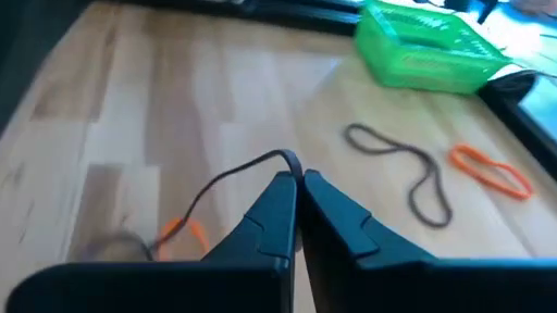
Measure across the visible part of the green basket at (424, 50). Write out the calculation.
Real size ≈ 16.0 cm
Opposite edges: (356, 38), (504, 65)
Size in pixels = √((504 - 356)² + (65 - 38)²) = 150 px
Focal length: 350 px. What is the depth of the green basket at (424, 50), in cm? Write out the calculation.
Depth = focal length · real size / size in pixels = 350 · 16.0 / 150 = 37.3 cm
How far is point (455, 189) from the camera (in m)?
0.29
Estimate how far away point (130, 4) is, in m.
0.38
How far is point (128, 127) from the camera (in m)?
0.26
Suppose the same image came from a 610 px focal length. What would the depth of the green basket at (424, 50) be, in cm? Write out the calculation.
Depth = focal length · real size / size in pixels = 610 · 16.0 / 150 = 65.1 cm
